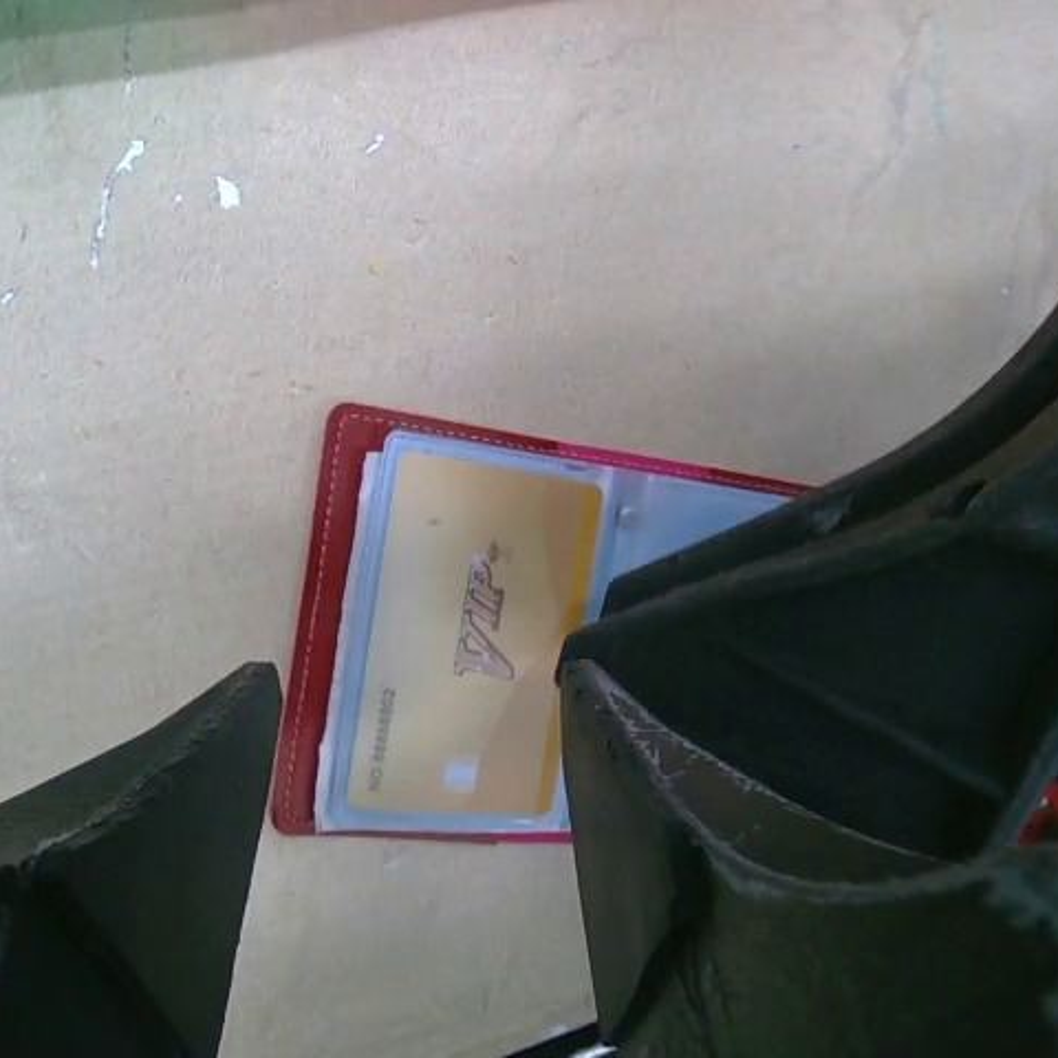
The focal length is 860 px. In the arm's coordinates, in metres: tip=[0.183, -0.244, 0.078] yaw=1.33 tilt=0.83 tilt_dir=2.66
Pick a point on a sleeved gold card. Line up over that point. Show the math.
Sleeved gold card: at (477, 640)
Spot straight below the gripper: (363, 631)
Error right in the picture: about 0.029 m
Error up in the picture: about -0.003 m
Picture right, in the arm's axes = (cos(yaw), sin(yaw)) = (cos(1.33), sin(1.33)) = (0.238, 0.971)
Picture up, in the arm's axes = (-sin(yaw), cos(yaw)) = (-0.971, 0.238)
Move = error right * picture right + error up * picture up = 0.029 * (0.238, 0.971) + (-0.003) * (-0.971, 0.238) = (0.010, 0.027) m
Target = tip + move = (0.183, -0.244) + (0.010, 0.027) = (0.193, -0.217) m
Length of the move = sqrt(0.010^2 + 0.027^2) = 0.029 m
Already lined up (within 0.02 m)? 0.029 >= 0.02, so no
